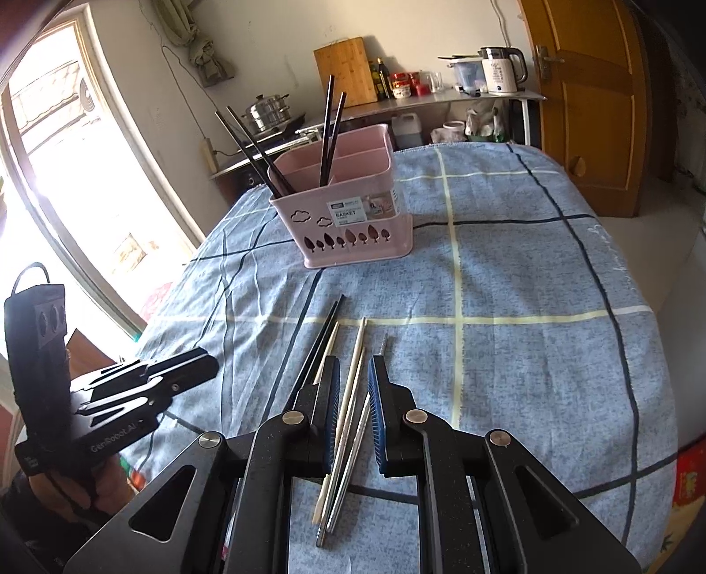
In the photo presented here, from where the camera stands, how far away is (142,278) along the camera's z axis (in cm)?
260.4

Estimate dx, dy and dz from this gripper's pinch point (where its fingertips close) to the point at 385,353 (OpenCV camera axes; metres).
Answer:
(0.029, 0.014, 0.108)

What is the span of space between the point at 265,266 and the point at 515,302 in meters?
0.34

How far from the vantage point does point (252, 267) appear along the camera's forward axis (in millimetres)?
408

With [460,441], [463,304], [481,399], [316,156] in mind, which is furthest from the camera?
[316,156]

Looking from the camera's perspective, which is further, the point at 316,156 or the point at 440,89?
the point at 440,89

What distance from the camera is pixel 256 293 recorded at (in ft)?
1.17

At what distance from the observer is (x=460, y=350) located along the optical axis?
21.4 cm

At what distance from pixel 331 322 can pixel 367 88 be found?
1500mm

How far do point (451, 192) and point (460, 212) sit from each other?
0.194 ft

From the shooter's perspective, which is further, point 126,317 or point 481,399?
point 126,317

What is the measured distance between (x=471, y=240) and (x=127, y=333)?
149.1 cm

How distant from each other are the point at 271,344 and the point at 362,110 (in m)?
1.27

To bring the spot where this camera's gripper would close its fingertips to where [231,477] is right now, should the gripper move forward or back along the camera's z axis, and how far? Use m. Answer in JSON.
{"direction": "back", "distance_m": 0.068}

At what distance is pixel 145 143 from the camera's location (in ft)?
3.09

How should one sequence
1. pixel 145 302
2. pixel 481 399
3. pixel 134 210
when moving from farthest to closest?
pixel 134 210
pixel 145 302
pixel 481 399

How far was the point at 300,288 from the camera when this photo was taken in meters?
0.34

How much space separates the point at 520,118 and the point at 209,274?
1.50 m

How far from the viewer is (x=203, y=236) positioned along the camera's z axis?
142.0 cm

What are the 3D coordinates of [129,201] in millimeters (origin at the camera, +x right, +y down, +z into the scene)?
(-2557, -1095, 2201)

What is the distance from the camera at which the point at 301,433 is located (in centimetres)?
7.3

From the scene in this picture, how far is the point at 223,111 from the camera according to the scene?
1.36 m

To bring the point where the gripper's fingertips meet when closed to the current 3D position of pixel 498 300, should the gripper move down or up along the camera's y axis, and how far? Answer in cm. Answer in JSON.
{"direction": "up", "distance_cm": 3.3}

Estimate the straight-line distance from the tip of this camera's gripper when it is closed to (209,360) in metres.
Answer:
0.11

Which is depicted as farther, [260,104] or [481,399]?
[260,104]

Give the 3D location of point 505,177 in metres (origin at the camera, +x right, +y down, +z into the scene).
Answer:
(0.255, -0.197, 0.367)

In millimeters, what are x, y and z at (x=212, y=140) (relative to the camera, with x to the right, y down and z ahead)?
(-862, -972, 1330)
